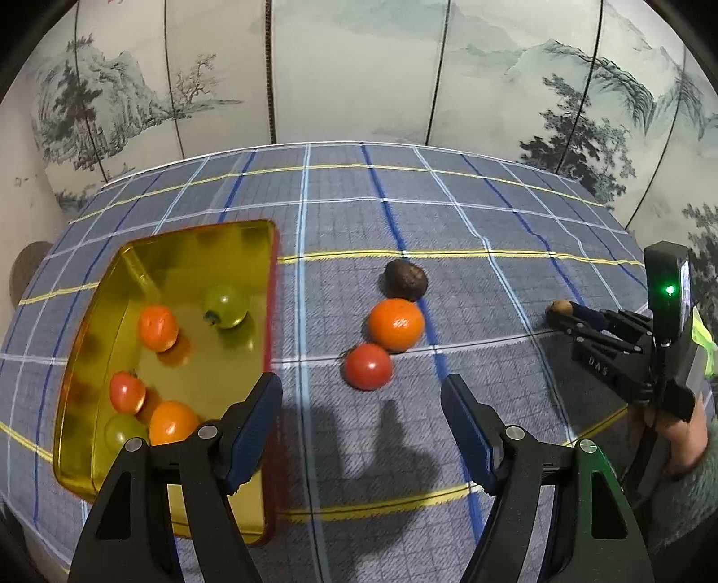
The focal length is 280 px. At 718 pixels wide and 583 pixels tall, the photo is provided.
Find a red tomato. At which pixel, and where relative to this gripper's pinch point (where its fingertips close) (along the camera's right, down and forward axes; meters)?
(368,367), offset (0.006, 0.005, 0.040)

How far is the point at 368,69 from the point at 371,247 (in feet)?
2.23

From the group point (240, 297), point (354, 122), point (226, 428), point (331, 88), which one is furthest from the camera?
point (354, 122)

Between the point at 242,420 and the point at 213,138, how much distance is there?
1.05 meters

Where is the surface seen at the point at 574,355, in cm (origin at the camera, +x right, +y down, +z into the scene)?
(16.5, 4.0, 16.2)

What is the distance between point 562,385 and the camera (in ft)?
0.62

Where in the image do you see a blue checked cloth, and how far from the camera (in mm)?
[471,215], 334 mm

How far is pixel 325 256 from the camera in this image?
26.4cm

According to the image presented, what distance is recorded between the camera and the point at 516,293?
25.3 cm

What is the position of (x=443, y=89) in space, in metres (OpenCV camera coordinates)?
(0.255, -0.655, 0.624)

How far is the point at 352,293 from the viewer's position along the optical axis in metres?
0.24

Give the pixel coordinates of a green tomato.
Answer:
(227, 306)

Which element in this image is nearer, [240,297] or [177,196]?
[240,297]

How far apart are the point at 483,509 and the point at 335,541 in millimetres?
98

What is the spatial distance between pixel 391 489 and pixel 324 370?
9.6 cm

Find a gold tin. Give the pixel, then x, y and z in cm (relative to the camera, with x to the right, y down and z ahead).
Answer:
[258,287], at (-9.1, -1.5, 23.6)

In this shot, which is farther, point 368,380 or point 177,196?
point 177,196

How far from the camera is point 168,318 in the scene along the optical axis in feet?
0.59

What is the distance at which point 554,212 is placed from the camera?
1.268 feet

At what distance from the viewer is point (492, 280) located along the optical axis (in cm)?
26.1

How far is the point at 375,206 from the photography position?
0.33 m

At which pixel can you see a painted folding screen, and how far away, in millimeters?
[359,81], 605 millimeters

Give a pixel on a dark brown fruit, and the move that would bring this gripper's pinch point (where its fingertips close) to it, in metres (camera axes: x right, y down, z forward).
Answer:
[406,279], offset (0.038, -0.054, 0.086)
